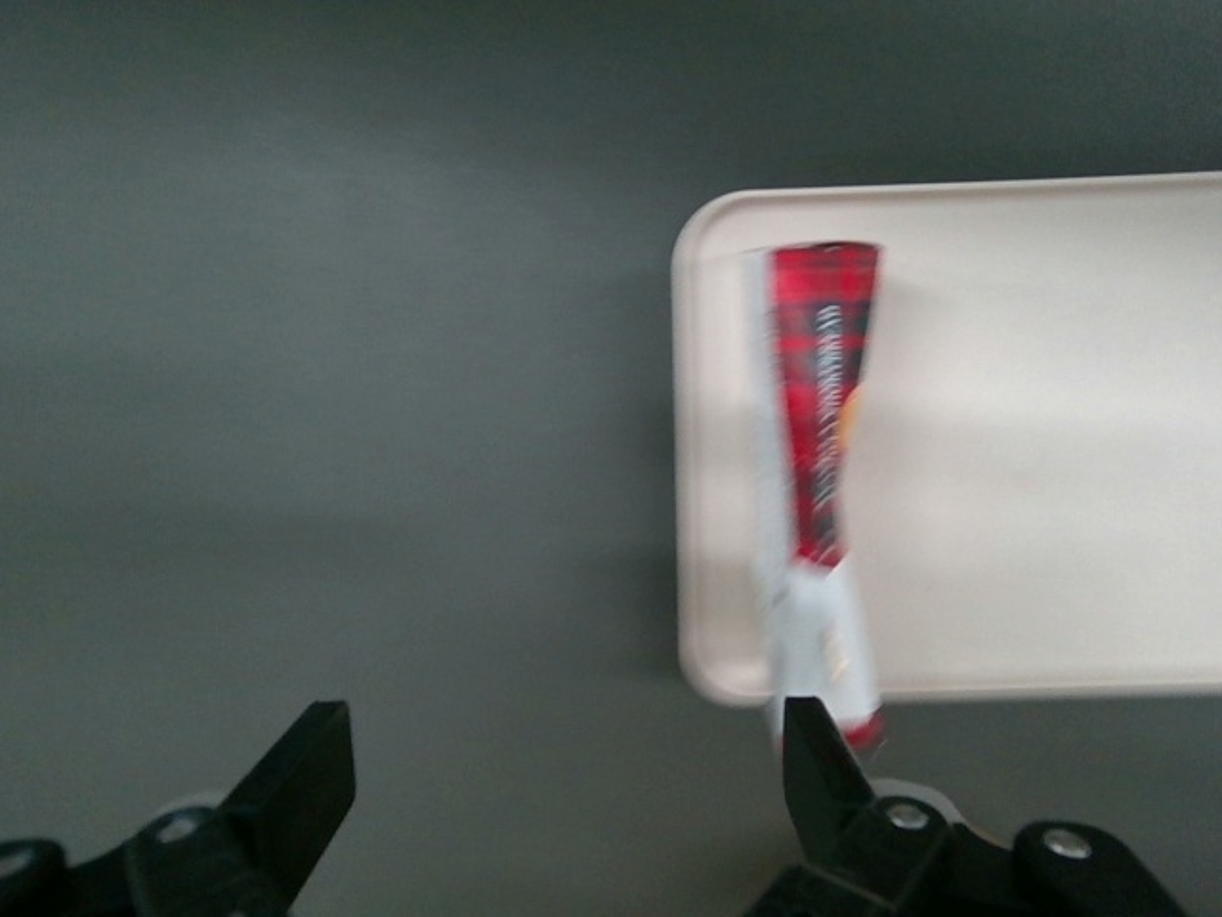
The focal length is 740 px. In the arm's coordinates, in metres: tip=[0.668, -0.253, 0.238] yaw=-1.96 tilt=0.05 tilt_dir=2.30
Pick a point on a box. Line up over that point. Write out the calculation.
Box: at (821, 440)
Spot straight below the gripper: (601, 475)
Gap right in the image ≈ 0.086 m
Gap up in the image ≈ 0.038 m
Image right, in the arm's axes = (cos(yaw), sin(yaw)) = (cos(-1.96), sin(-1.96)) = (-0.379, -0.925)
Image up, in the arm's axes = (-sin(yaw), cos(yaw)) = (0.925, -0.379)
Move = gap right × image right + gap up × image up = 0.086 × (-0.379, -0.925) + 0.038 × (0.925, -0.379) = (0.003, -0.094) m
Goal = tip + move = (0.668, -0.253) + (0.003, -0.094) = (0.671, -0.347) m
Distance to move = √(0.003² + (-0.094)²) = 0.094 m
Lined up before the move (within 0.02 m)? 0.094 ≥ 0.02, so no
